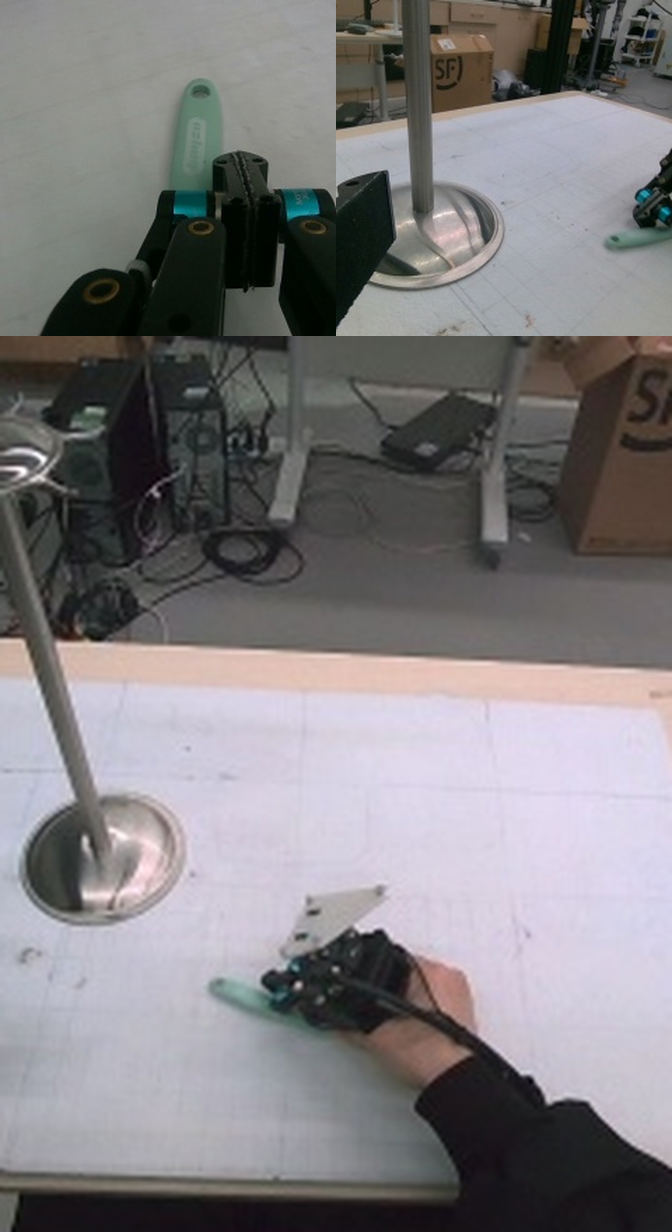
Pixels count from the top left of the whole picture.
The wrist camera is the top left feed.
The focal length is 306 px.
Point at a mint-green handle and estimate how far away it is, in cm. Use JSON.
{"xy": [198, 132], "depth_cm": 12.2}
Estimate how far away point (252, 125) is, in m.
0.13
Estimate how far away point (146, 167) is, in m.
0.12
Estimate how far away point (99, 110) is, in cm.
13.0
